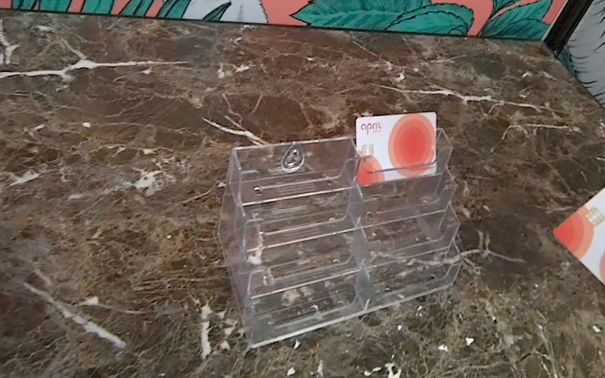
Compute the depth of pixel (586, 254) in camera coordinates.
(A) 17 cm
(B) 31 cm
B
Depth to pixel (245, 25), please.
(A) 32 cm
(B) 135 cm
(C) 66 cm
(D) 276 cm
C
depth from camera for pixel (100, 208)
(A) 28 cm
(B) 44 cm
B
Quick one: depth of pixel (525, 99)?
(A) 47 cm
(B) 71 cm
B
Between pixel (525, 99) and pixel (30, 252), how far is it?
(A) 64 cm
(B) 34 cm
A
